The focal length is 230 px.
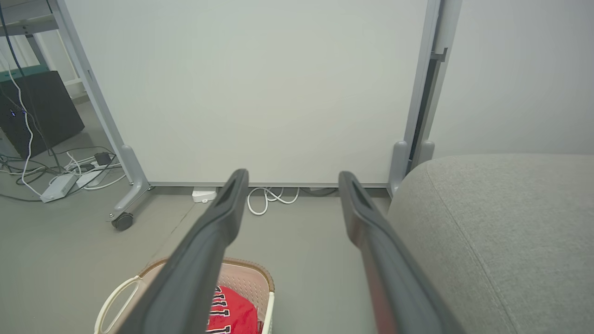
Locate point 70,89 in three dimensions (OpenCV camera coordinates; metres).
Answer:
(-1.924, -0.646, 1.854)

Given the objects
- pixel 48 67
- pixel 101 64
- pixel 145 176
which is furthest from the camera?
pixel 48 67

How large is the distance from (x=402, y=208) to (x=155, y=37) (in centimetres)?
75.9

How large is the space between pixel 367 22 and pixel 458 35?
0.225m

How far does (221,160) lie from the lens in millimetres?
811

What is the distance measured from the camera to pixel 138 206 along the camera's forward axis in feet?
2.950

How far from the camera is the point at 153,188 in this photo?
999 mm

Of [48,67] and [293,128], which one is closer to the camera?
[293,128]

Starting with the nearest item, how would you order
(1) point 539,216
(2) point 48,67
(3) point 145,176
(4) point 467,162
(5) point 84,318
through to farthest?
(1) point 539,216, (4) point 467,162, (5) point 84,318, (3) point 145,176, (2) point 48,67

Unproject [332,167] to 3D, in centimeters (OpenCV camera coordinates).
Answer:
(12.9, 0.7, 77.9)

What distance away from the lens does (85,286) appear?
0.608m

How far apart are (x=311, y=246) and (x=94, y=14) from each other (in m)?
0.910

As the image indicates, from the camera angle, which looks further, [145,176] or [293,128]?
[145,176]

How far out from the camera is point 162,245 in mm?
722

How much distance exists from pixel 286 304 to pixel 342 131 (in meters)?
0.499

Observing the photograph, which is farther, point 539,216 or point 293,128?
point 293,128

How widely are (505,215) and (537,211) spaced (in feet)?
0.119

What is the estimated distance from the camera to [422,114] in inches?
26.12

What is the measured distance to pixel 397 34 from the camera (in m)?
0.555

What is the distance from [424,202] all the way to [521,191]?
12.1 cm

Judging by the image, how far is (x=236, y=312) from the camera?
443 mm

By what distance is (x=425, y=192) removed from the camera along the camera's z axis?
0.371 m

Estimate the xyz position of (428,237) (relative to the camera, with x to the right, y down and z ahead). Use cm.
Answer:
(19.0, 10.3, 31.9)
